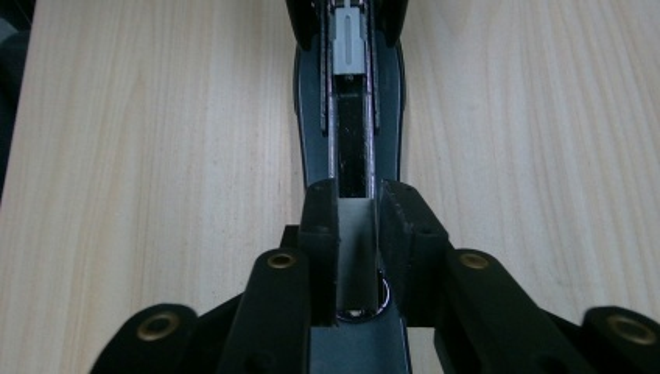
Q: Give me the difference in range between the open staple channel seen at (351, 131) and the grey staple strip seen at (355, 259), the first being farther. Measure in cm. Number only.
A: 2.0
Q: Give the depth of the surface at (635, 176) relative to the camera. Measure in cm. Number only.
A: 15.4
Q: Estimate how far from the lens the surface at (352, 158) is. Measure in cm. Number only.
A: 11.2
